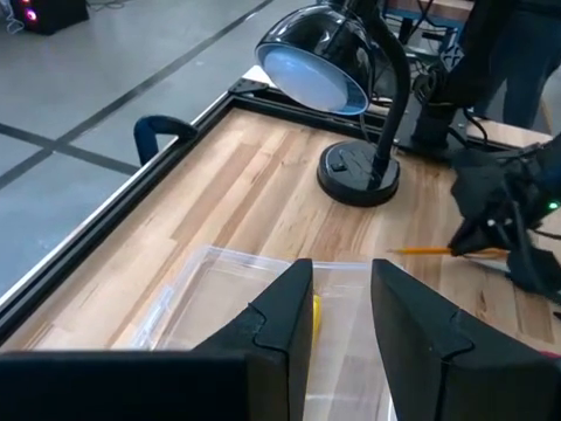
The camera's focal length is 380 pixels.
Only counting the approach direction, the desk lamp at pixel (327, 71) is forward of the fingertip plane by 28.2 centimeters.
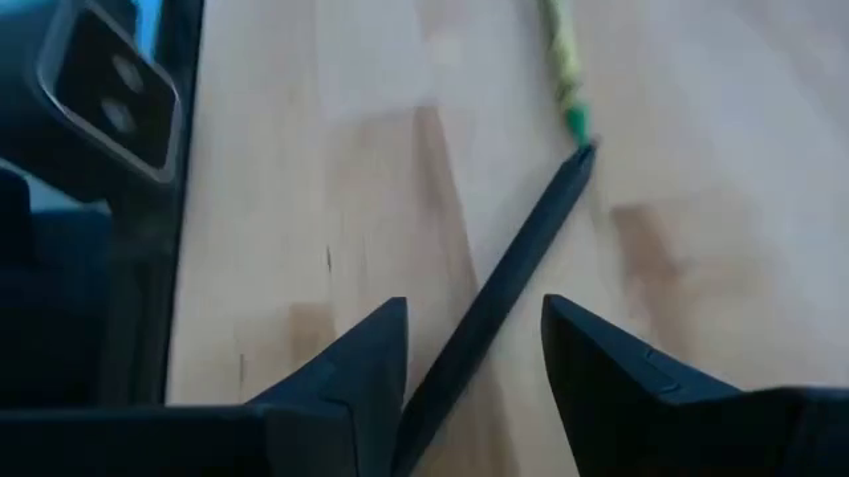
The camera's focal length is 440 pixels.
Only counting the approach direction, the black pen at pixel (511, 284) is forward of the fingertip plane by 1.9 centimeters.
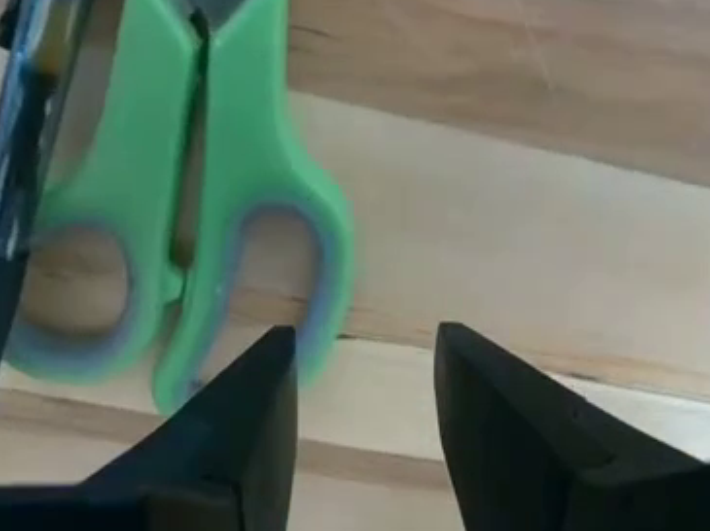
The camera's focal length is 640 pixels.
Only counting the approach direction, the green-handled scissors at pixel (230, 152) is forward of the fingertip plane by 1.3 centimeters.
